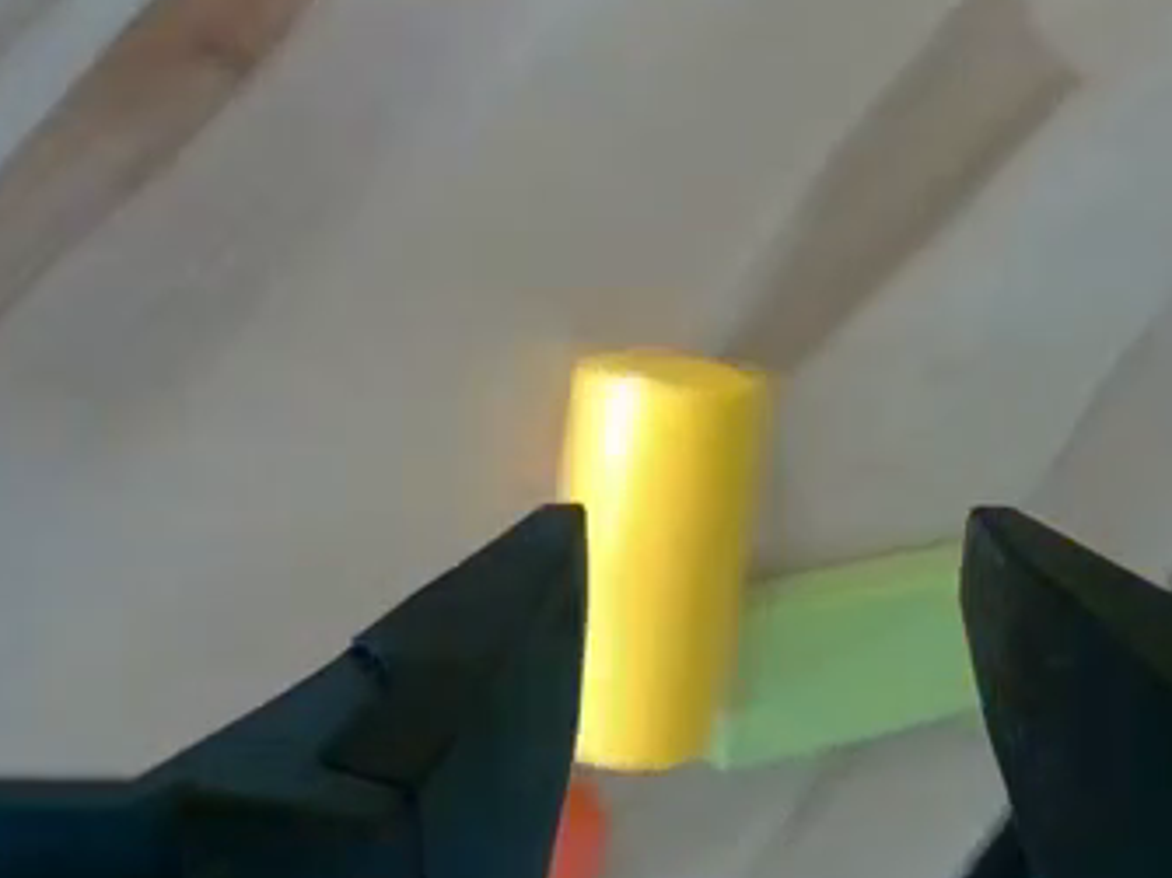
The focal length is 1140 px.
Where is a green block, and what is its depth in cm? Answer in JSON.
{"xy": [841, 669], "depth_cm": 21.1}
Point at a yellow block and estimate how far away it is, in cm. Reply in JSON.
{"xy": [666, 557], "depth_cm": 17.3}
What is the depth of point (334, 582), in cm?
18.3
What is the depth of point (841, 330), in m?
0.209
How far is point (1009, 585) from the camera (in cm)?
9.4
